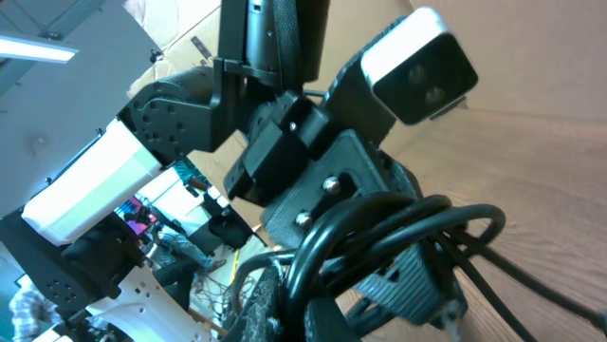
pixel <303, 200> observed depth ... 15.3 centimetres
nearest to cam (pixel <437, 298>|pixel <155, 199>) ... Pixel <437, 298>
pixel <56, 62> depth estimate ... 309.0 centimetres
